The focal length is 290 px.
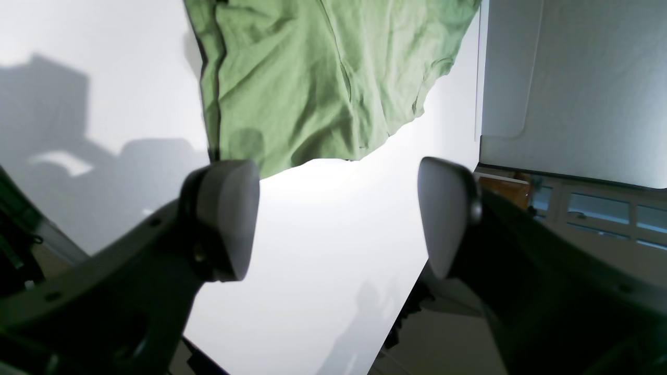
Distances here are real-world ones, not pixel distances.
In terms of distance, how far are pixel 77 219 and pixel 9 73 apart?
7.2 centimetres

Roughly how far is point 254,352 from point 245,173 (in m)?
0.27

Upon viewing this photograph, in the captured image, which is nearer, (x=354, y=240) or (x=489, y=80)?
(x=354, y=240)

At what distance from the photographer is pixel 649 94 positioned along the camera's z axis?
0.59m

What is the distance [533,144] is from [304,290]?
76.4 cm

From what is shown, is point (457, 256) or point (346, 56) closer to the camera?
point (457, 256)

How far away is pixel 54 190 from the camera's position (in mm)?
138

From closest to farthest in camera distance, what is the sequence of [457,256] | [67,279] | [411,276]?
[67,279] → [457,256] → [411,276]

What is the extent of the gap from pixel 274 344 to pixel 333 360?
0.18m

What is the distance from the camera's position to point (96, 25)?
134 millimetres

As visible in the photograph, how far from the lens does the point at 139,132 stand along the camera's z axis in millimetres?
159

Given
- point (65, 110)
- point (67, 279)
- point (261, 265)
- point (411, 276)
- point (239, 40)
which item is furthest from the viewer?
point (411, 276)

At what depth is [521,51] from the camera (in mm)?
681

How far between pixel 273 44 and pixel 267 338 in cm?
28.1

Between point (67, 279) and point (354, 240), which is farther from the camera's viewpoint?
point (354, 240)

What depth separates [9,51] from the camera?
115 millimetres

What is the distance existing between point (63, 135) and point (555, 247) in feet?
0.64

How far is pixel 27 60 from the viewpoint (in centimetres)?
11.9

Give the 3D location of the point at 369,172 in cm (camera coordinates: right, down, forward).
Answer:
(4.5, -2.1, 37.3)

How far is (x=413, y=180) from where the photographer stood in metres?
0.51

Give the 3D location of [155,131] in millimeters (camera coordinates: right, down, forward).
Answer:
(-104, -33, 166)

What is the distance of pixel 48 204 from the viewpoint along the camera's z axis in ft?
0.45

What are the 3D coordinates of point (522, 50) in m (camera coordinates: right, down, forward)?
(0.449, -0.329, 0.679)
